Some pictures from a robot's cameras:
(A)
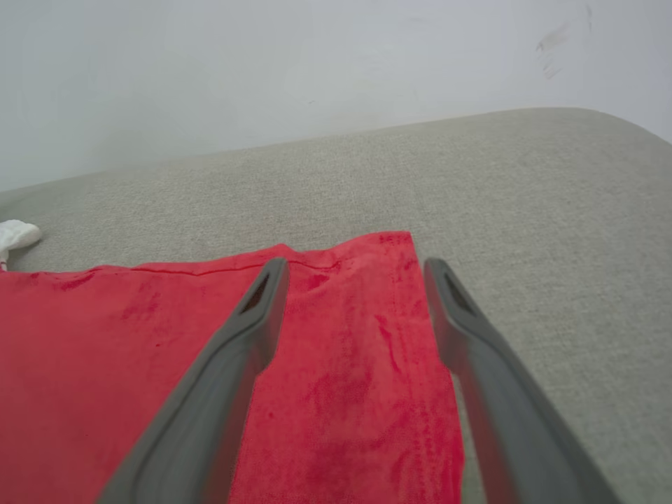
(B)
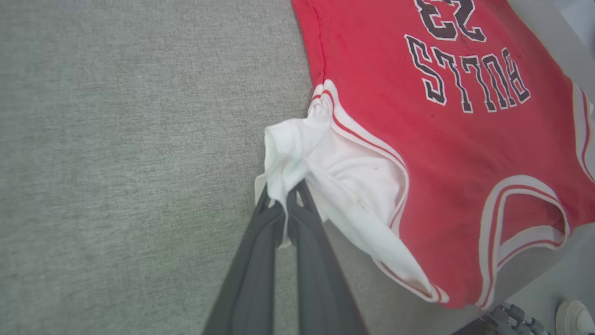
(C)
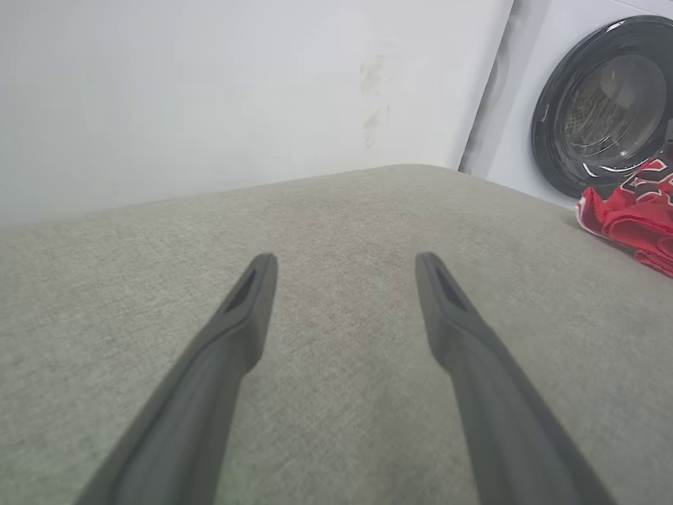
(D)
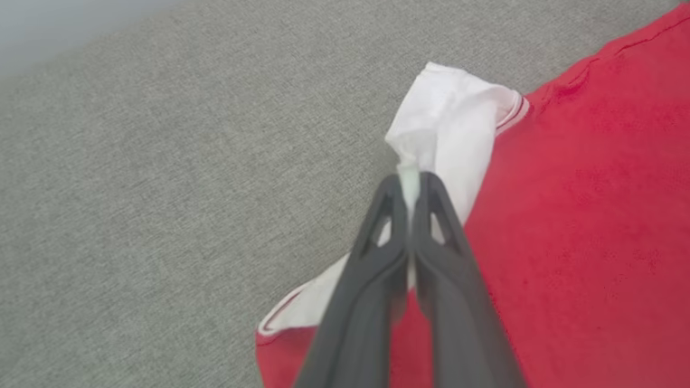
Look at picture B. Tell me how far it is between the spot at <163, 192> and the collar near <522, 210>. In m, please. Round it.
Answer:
0.28 m
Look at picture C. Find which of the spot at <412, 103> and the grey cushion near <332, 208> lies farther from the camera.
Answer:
The spot at <412, 103>
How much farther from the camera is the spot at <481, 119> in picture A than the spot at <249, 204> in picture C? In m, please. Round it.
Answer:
0.07 m
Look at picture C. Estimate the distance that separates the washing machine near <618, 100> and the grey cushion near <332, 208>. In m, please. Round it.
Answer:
0.98 m
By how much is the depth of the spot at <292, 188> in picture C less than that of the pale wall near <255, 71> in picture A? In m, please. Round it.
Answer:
0.16 m
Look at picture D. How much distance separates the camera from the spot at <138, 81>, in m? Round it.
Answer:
0.30 m
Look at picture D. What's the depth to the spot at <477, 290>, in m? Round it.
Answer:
0.07 m
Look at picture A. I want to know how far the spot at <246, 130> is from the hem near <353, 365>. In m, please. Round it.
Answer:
0.49 m
